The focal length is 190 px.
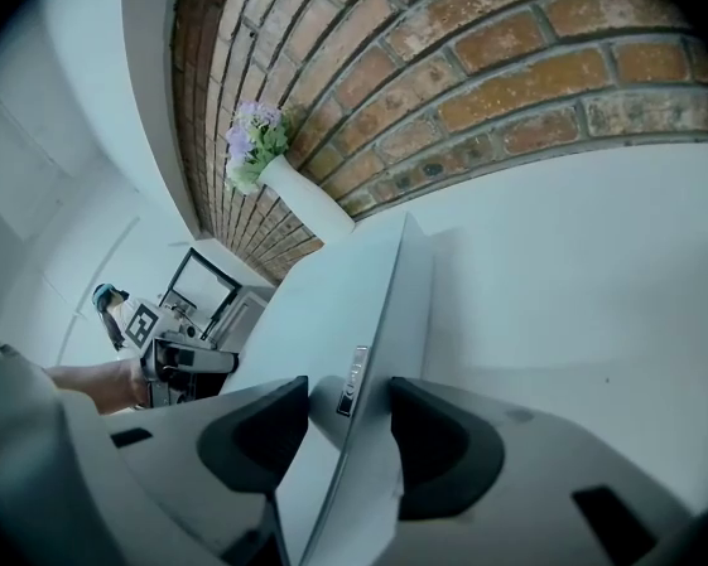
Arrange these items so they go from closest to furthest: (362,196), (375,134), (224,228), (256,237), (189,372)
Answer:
(189,372) < (375,134) < (362,196) < (256,237) < (224,228)

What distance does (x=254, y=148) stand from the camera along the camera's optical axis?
0.288 metres

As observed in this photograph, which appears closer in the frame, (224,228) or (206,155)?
(206,155)

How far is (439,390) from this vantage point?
3.26 inches

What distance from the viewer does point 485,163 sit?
22.6 centimetres

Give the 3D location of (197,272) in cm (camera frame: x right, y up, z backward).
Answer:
(-113.1, 7.9, -114.8)

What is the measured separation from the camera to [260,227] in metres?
0.866

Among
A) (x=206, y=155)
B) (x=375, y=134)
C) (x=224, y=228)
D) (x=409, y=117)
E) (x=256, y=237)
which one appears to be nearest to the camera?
(x=409, y=117)

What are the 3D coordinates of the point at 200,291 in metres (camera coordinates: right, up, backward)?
(-1.148, -0.061, -1.191)

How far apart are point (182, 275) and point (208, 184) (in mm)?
788

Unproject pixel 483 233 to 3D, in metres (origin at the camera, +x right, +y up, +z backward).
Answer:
(0.140, 0.054, -0.182)

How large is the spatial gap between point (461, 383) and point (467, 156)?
0.301 meters

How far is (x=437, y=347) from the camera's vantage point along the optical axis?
14.5 centimetres

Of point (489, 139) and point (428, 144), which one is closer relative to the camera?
point (489, 139)

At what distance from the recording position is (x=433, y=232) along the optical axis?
24.3 cm

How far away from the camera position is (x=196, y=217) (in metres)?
1.280

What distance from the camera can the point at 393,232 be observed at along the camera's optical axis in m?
0.161

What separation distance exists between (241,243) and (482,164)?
4.989ft

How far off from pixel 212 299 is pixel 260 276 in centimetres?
80.9

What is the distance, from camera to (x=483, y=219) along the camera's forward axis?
0.634 feet

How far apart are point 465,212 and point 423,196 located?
12.8cm

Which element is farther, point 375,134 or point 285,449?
point 375,134

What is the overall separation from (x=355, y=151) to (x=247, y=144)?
0.202 metres
